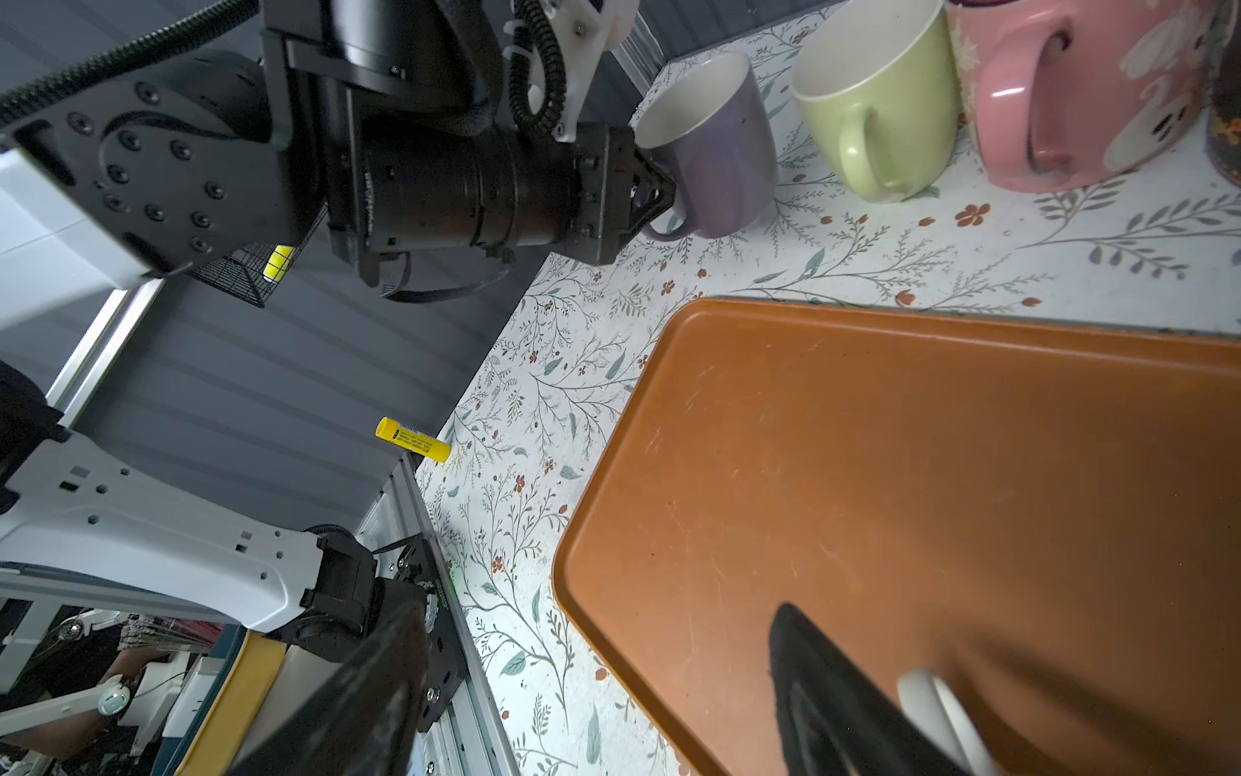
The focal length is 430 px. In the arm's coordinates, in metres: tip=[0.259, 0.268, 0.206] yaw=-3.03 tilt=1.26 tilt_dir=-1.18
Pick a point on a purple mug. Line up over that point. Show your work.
Purple mug: at (704, 130)
Spot straight below the gripper: (853, 696)
Gap right in the picture: about 0.046 m (as if seen from straight overhead; perspective puts the point's pixel left of the landing spot)
Gap up in the picture: about 0.265 m
Picture right, in the arm's axes = (cos(yaw), sin(yaw)) = (cos(-3.03), sin(-3.03)) = (-0.994, -0.111)
Picture up, in the arm's axes = (-sin(yaw), cos(yaw)) = (0.111, -0.994)
Move = gap right * picture right + gap up * picture up = 0.046 * (-0.994, -0.111) + 0.265 * (0.111, -0.994) = (-0.016, -0.269) m
New position = tip + move = (0.259, 0.268) + (-0.016, -0.269) = (0.243, -0.001) m
Length of the move = sqrt((-0.016)^2 + (-0.269)^2) = 0.269 m
Lined up before moving (within 0.02 m)? 0.269 >= 0.02, so no
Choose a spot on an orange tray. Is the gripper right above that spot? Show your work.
Orange tray: at (976, 486)
Spot straight below the gripper: (853, 696)
Gap right in the picture: about 0.085 m
Gap up in the picture: about 0.073 m
Picture right, in the arm's axes = (cos(yaw), sin(yaw)) = (cos(-3.03), sin(-3.03)) = (-0.994, -0.111)
Picture up, in the arm's axes = (-sin(yaw), cos(yaw)) = (0.111, -0.994)
Move = gap right * picture right + gap up * picture up = 0.085 * (-0.994, -0.111) + 0.073 * (0.111, -0.994) = (-0.076, -0.082) m
New position = tip + move = (0.259, 0.268) + (-0.076, -0.082) = (0.183, 0.186) m
Length of the move = sqrt((-0.076)^2 + (-0.082)^2) = 0.112 m
Lined up (within 0.02 m)? 0.112 >= 0.02, so no
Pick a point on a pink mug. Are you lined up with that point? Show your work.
Pink mug: at (1083, 76)
Spot straight below the gripper: (853, 696)
Gap right in the picture: about 0.186 m
Gap up in the picture: about 0.191 m
Picture right, in the arm's axes = (cos(yaw), sin(yaw)) = (cos(-3.03), sin(-3.03)) = (-0.994, -0.111)
Picture up, in the arm's axes = (-sin(yaw), cos(yaw)) = (0.111, -0.994)
Move = gap right * picture right + gap up * picture up = 0.186 * (-0.994, -0.111) + 0.191 * (0.111, -0.994) = (-0.164, -0.210) m
New position = tip + move = (0.259, 0.268) + (-0.164, -0.210) = (0.095, 0.058) m
Length of the move = sqrt((-0.164)^2 + (-0.210)^2) = 0.266 m
Lined up (within 0.02 m)? 0.266 >= 0.02, so no
